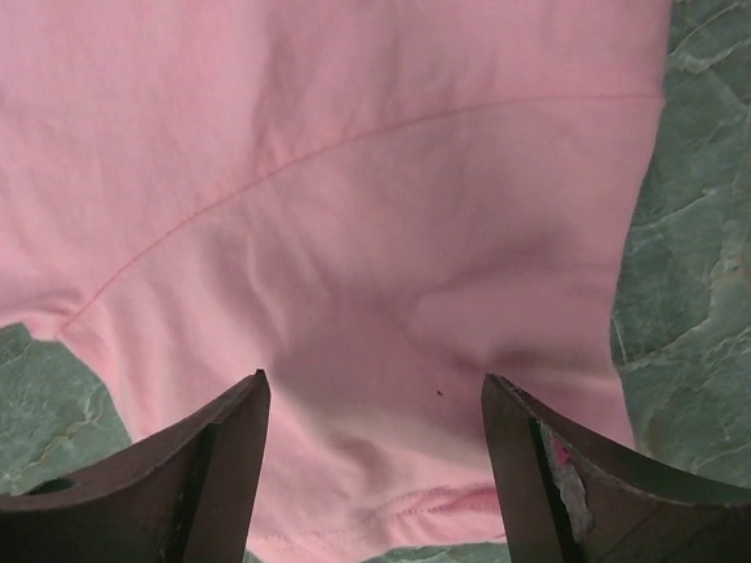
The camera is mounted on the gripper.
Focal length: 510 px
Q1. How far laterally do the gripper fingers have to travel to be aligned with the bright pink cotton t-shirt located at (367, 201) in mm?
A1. left by 2 mm

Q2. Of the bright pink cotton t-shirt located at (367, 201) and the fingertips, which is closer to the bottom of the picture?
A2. the fingertips

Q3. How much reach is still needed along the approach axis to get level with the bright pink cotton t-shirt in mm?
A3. about 50 mm

